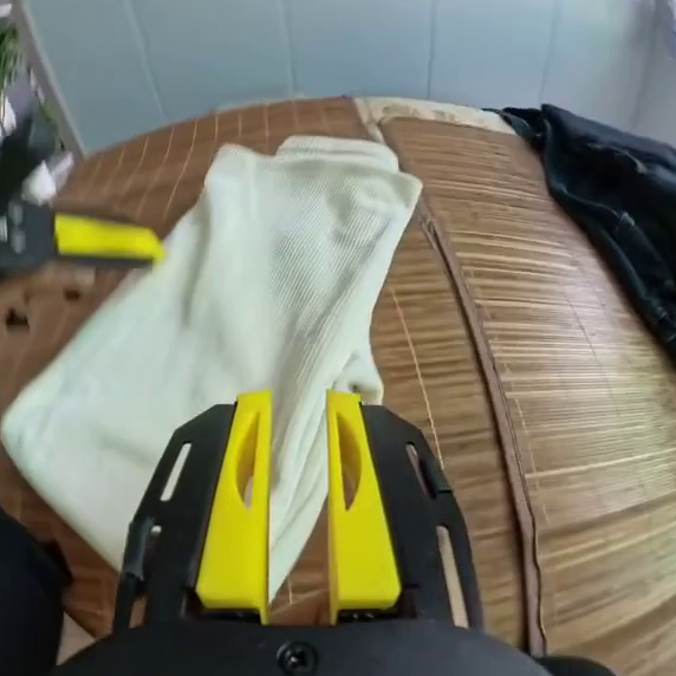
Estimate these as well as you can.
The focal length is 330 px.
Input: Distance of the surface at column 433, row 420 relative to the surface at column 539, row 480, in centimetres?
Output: Roughly 11.0 cm in a straight line.
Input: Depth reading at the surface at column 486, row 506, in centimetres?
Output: Roughly 22.8 cm.
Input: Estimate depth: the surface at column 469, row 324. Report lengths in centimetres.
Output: Depth: 33.2 cm.
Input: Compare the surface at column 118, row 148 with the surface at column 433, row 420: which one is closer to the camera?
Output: The surface at column 433, row 420 is in front.
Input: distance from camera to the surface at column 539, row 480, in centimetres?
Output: The depth is 23.7 cm.
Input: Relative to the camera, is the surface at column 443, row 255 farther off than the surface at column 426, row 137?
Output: Nope
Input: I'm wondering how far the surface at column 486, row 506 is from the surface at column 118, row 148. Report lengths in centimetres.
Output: I'd say 113.8 cm.
